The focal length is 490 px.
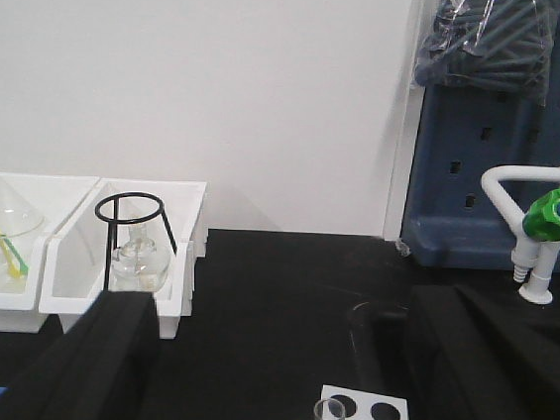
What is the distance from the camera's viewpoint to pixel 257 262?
738 millimetres

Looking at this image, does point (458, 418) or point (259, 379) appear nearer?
point (458, 418)

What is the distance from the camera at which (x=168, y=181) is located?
721mm

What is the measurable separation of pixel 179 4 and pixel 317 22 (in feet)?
0.628

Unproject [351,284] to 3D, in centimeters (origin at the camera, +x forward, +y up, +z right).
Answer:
(69.7, -10.6, 10.1)

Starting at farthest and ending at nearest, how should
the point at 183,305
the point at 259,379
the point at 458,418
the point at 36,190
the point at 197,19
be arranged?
the point at 36,190 > the point at 197,19 > the point at 183,305 > the point at 259,379 > the point at 458,418

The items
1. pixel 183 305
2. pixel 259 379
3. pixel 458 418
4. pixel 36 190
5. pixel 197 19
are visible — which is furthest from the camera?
pixel 36 190

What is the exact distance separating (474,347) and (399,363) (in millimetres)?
508

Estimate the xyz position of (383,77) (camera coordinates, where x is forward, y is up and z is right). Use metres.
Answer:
(0.709, 0.193, 0.151)

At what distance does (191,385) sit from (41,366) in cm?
47.0

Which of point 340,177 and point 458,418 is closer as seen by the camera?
point 458,418

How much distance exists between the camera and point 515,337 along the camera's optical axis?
0.091m

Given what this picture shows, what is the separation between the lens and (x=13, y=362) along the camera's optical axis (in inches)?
21.40

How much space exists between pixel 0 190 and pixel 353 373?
1.790 ft

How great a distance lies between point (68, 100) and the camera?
73.0cm

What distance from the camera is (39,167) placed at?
2.559 feet

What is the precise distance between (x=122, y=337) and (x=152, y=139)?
694 millimetres

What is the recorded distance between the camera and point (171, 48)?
69.4 cm

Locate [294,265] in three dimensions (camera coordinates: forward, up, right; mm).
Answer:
(734, -84, 22)

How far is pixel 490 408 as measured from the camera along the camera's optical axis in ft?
0.257

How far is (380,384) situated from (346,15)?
0.479 m

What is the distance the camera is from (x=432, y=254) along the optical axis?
0.706 m

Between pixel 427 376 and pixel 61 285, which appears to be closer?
pixel 427 376
